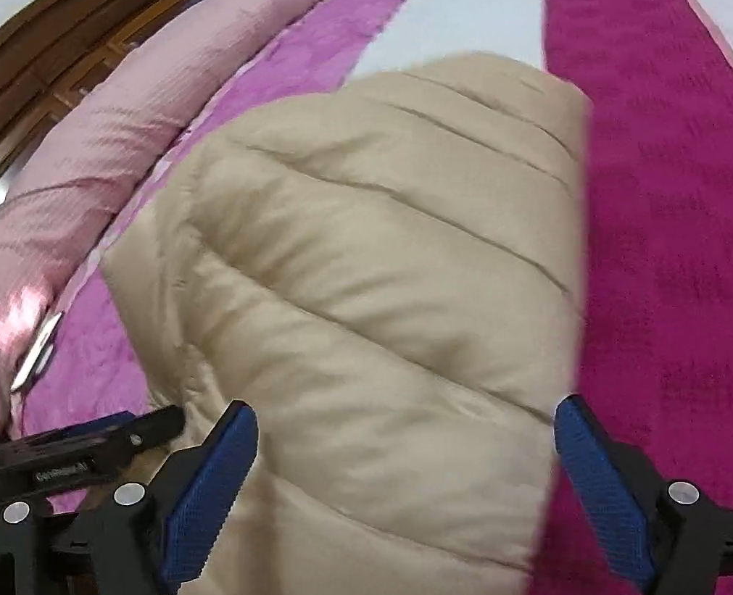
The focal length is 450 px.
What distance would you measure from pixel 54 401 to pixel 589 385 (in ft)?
1.951

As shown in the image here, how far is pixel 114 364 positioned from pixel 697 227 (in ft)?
1.743

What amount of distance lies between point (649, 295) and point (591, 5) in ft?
1.338

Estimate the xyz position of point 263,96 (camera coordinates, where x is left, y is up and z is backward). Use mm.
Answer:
(186, 349, -704)

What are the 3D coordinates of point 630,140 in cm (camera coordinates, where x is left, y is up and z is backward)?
(-18.3, 11.1, -25.5)

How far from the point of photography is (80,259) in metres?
0.698

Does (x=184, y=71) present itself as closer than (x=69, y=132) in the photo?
No

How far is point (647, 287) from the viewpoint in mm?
193

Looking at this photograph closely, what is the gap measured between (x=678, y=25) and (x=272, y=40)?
1.022m

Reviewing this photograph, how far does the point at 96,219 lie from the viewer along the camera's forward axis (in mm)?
715

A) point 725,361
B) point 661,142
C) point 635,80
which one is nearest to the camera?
point 725,361

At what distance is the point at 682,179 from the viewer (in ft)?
0.701

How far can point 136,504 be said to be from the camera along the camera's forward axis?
69 mm

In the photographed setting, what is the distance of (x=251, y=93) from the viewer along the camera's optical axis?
0.759 m

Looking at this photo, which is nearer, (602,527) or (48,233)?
(602,527)

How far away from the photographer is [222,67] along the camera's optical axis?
0.900 metres

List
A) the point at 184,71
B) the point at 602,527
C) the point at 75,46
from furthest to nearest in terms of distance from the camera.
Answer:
the point at 75,46 > the point at 184,71 > the point at 602,527

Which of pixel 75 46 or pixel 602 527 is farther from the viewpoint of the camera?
pixel 75 46

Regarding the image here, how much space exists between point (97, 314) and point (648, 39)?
737 millimetres

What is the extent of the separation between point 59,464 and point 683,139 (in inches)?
16.04

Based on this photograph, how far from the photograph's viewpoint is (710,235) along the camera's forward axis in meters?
0.184

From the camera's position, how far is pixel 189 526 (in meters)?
0.073

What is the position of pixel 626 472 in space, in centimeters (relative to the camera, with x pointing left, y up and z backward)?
(-5.2, -3.6, -7.3)
